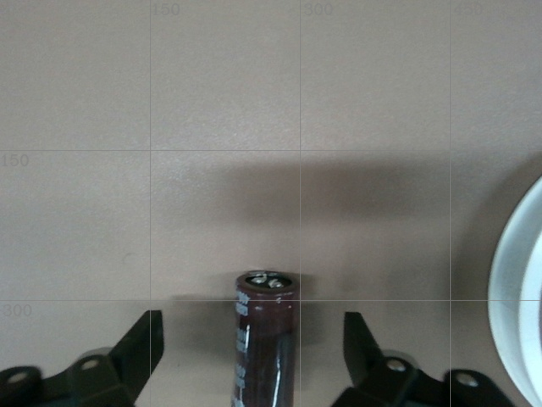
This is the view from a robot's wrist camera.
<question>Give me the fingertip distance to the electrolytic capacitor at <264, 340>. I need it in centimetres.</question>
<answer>roughly 2.1 centimeters</answer>
